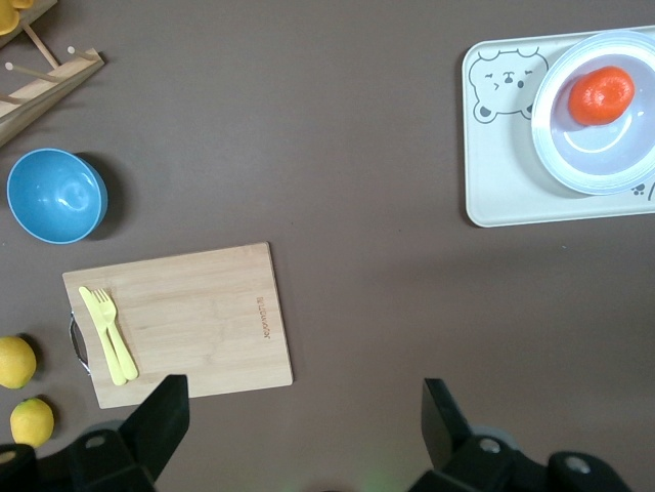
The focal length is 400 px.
The distance between the lens and the plate at (572, 169) is 60 cm.
The depth of the tray at (501, 185) is 60 cm.
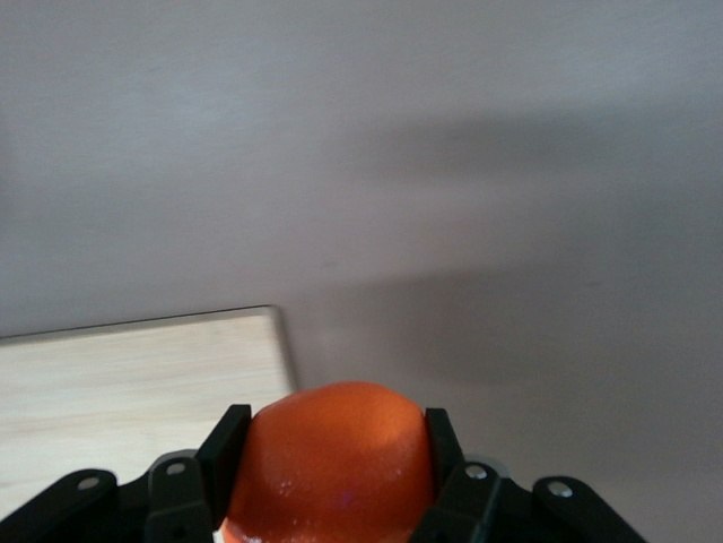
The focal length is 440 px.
The distance between the lens and the orange at (334, 464) is 13 cm.
The depth of pixel (618, 441) is 32 cm.
